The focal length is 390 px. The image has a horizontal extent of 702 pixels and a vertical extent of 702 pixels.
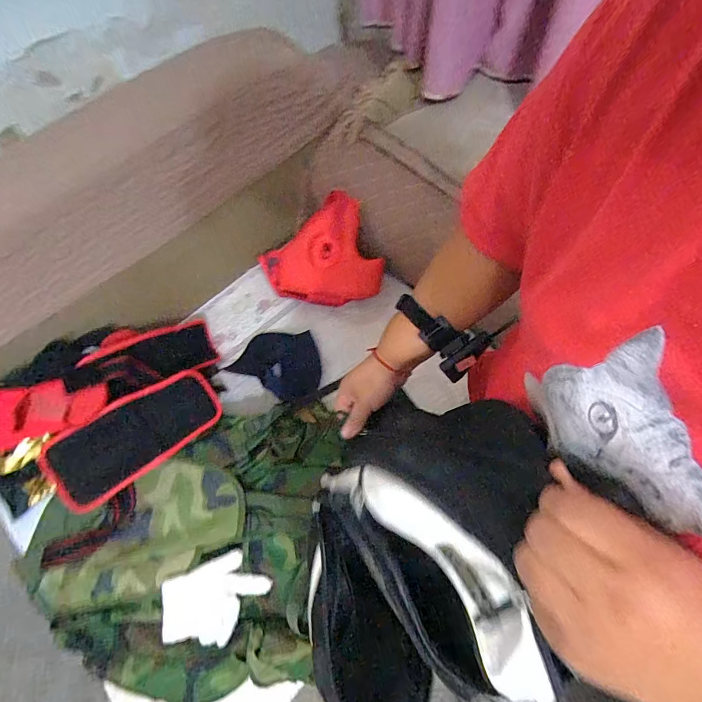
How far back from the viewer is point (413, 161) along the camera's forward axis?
0.956m

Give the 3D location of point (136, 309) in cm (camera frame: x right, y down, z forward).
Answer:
(-59.1, -11.5, 107.9)

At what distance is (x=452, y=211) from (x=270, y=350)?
55.5 centimetres

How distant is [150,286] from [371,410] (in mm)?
822

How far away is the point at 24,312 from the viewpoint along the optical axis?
892 millimetres

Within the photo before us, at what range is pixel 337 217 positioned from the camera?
0.984m

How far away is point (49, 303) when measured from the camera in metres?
0.903

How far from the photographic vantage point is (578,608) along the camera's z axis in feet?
0.596

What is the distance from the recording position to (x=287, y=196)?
3.430 feet

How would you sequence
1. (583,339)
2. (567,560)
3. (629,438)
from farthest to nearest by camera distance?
1. (583,339)
2. (629,438)
3. (567,560)

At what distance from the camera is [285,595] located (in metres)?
0.683

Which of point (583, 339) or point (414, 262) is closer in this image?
point (583, 339)

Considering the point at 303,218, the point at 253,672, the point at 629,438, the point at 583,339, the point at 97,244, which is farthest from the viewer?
the point at 303,218

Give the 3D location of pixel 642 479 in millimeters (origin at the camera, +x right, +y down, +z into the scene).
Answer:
(160, 70, 214)

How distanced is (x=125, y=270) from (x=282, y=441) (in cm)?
56.3

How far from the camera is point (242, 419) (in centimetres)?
80.7

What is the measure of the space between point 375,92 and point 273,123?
265 mm

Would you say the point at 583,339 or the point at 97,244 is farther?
the point at 97,244

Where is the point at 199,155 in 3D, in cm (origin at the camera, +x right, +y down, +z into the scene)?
(-34.0, -44.0, 88.0)

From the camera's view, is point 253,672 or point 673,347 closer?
point 673,347

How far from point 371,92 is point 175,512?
1.045 meters

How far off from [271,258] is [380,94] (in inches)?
19.60

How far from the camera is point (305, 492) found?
765mm
